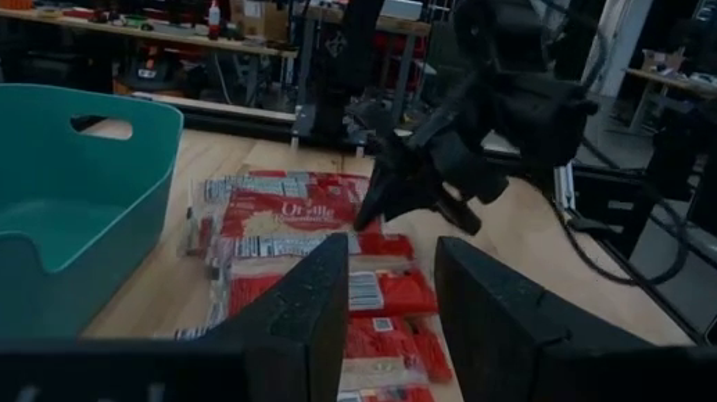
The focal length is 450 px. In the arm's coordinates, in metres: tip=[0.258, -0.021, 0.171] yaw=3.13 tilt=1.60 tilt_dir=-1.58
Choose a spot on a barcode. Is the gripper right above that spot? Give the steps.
Barcode: pixel (364, 291)
Where the gripper would land: below the image
Error right in the image: about 0.021 m
Error up in the image: about 0.213 m
Image right, in the arm's axes = (cos(yaw), sin(yaw)) = (cos(3.13), sin(3.13)) = (-1.000, 0.012)
Image up, in the arm's axes = (-sin(yaw), cos(yaw)) = (-0.012, -1.000)
Move = error right * image right + error up * image up = 0.021 * (-1.000, 0.012) + 0.213 * (-0.012, -1.000) = (-0.024, -0.213) m
New position = tip + move = (0.258, -0.021) + (-0.024, -0.213) = (0.234, -0.234) m
Distance to move = sqrt((-0.024)^2 + (-0.213)^2) = 0.214 m
Lined up (within 0.02 m)? 0.214 >= 0.02, so no
